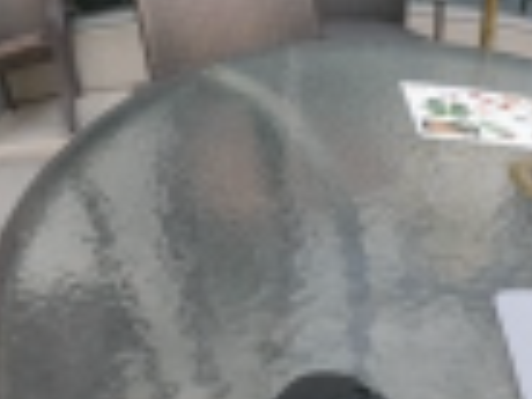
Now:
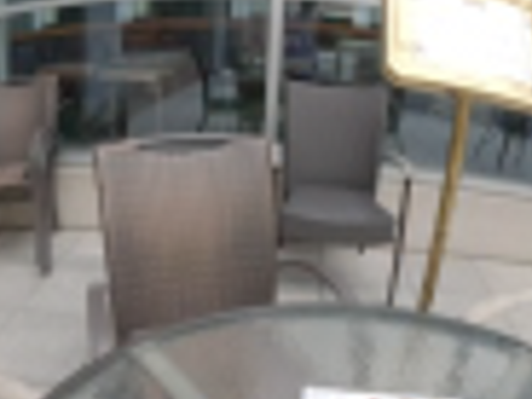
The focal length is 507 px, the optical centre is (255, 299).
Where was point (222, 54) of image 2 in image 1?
out of view
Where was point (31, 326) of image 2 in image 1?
hidden
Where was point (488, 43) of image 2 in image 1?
out of view
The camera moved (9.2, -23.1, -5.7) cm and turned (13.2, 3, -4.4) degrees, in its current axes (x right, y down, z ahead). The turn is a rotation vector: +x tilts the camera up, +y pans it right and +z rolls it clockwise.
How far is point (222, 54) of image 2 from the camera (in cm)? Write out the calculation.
Match in image 1: out of view, so can't triangulate
Depth ≈ 267.0 cm
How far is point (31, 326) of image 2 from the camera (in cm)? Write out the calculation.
Match in image 1: hidden, so can't triangulate
Depth ≈ 211.7 cm
